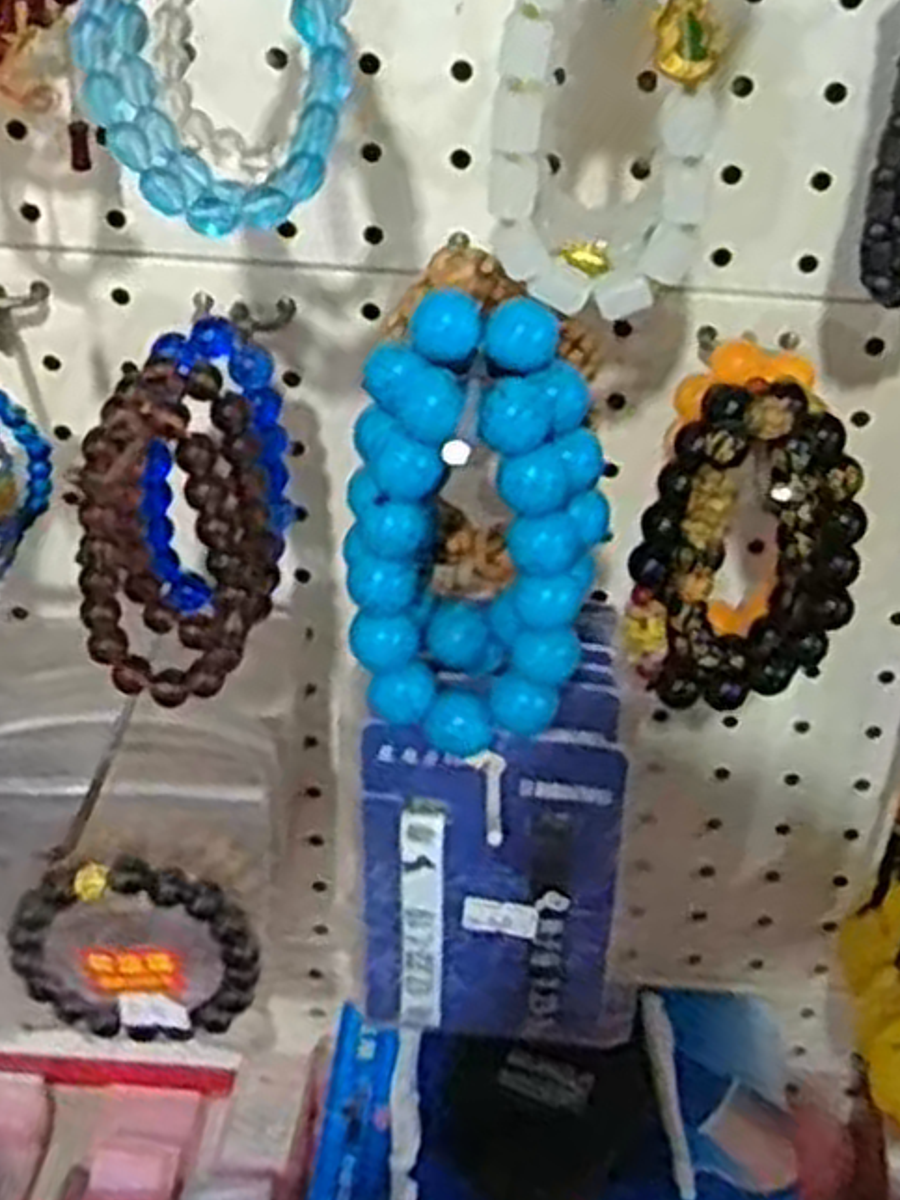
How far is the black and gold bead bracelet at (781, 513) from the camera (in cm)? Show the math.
Opposite edges: (773, 374), (721, 715)
Physical size ~ 8.4 cm
Size in pixels = sqrt((773 - 721)**2 + (715 - 374)**2) = 345 px
Focal length ~ 1380 px
Depth = focal length * physical size / size in pixels = 1380 * 8.4 / 345 = 33.6 cm
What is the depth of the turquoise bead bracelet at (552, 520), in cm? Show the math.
Opposite edges: (509, 296), (468, 757)
Physical size ~ 11.0 cm
Size in pixels = sqrt((509 - 468)**2 + (757 - 296)**2) = 463 px
Depth = focal length * physical size / size in pixels = 1380 * 11.0 / 463 = 32.8 cm
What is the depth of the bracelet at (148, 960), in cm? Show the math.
Opposite edges: (7, 949), (261, 949)
Physical size ~ 7.6 cm
Size in pixels = 261 - 7 = 254 px
Depth = focal length * physical size / size in pixels = 1380 * 7.6 / 254 = 41.3 cm
